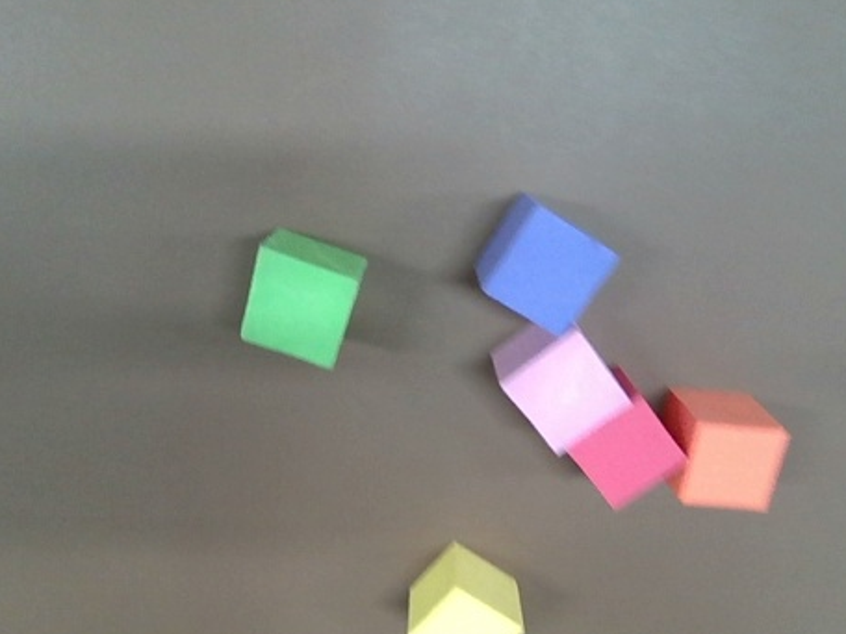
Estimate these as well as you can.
Query: Would denying that the purple block near (540, 266) is to the left of the orange block near (730, 436) be a mistake?
Result: yes
Query: Which direction, left or right in the image, do you nudge the orange block near (730, 436) to move it farther from the pink block near (557, 377)?
Result: right
Query: Scanning the photo from its right edge to its left, does the centre come after or before the pink block near (557, 377)?
Result: after
Query: Suppose a coordinate system puts the purple block near (540, 266) at a higher x than the green block near (305, 288). Toward which image side, right or left, does x increase?
Result: right
